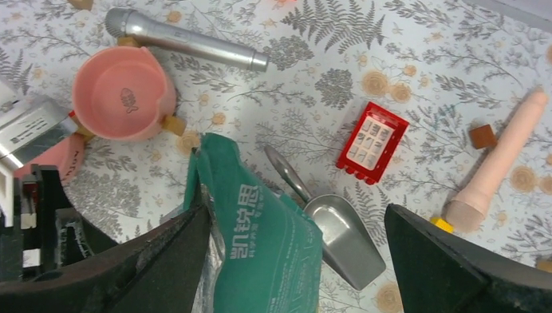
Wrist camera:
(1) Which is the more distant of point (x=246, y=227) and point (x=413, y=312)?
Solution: point (x=246, y=227)
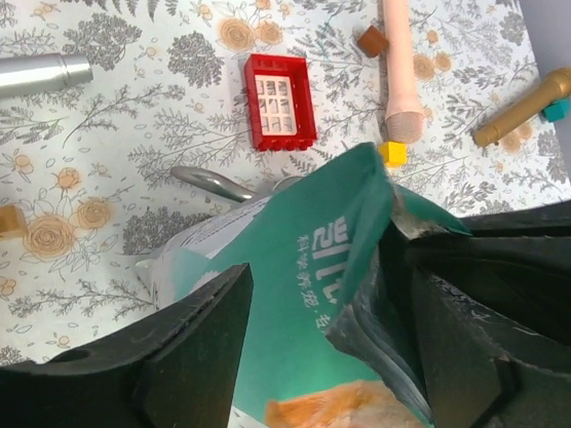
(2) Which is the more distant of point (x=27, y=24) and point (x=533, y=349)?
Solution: point (x=27, y=24)
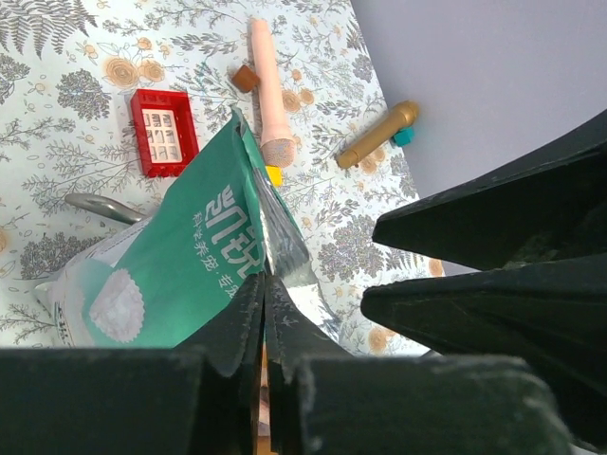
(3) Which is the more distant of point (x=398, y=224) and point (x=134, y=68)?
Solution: point (x=134, y=68)
